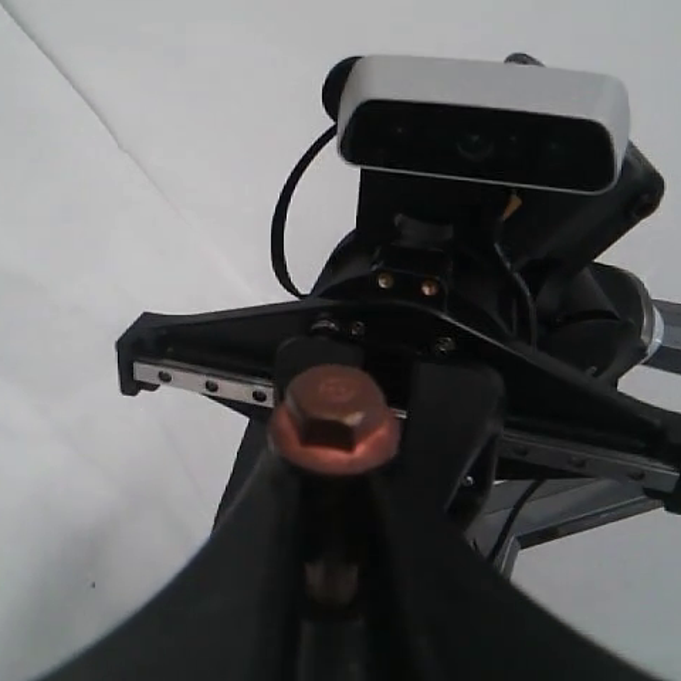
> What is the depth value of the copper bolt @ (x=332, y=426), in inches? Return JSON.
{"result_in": 3.9}
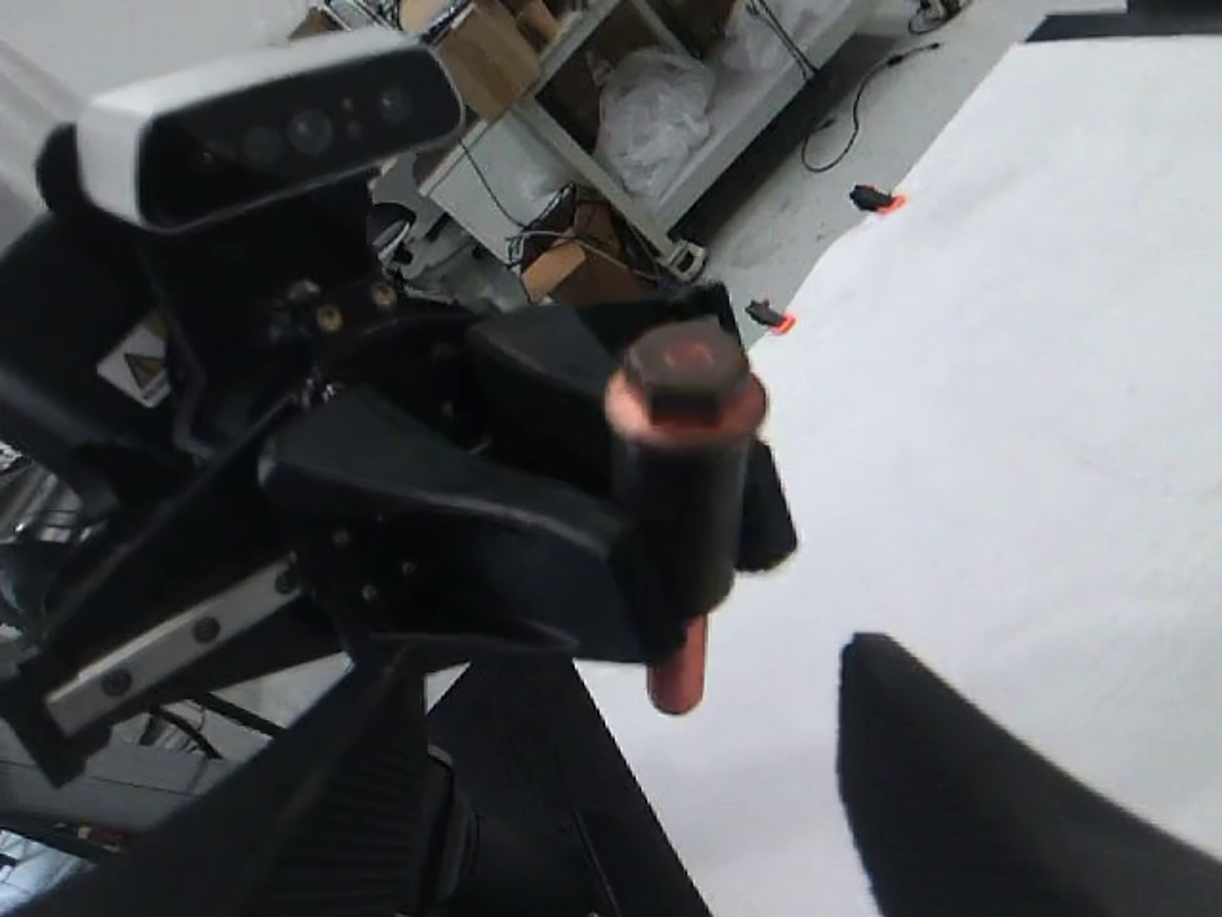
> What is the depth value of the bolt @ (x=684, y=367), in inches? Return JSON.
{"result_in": 4.5}
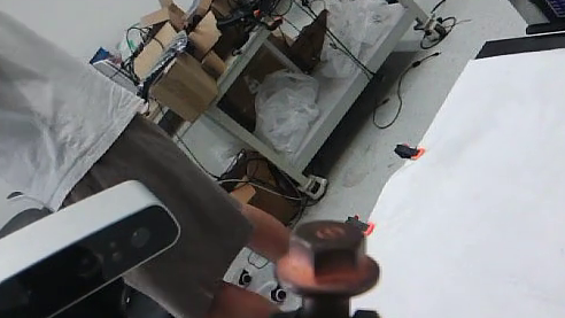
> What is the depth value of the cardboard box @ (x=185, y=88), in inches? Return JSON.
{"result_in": 85.6}
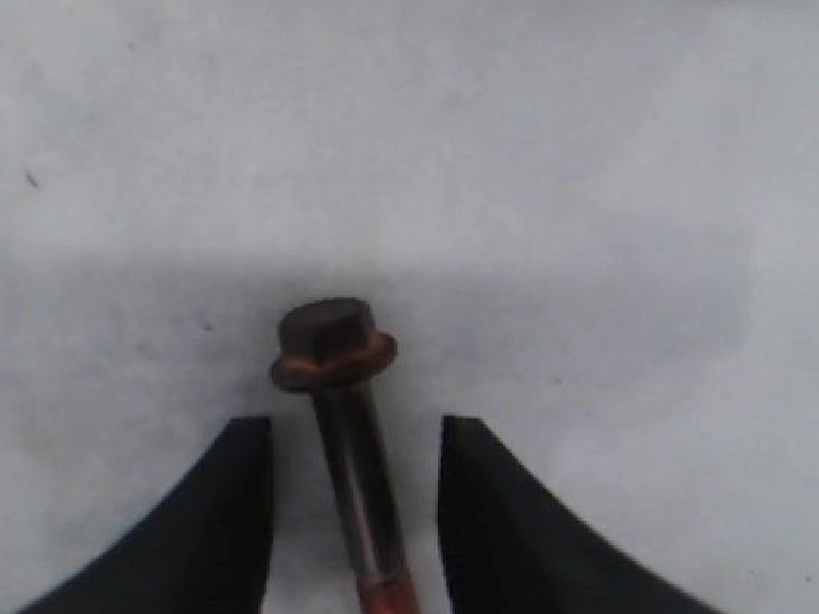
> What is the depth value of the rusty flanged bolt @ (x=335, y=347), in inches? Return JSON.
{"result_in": 4.3}
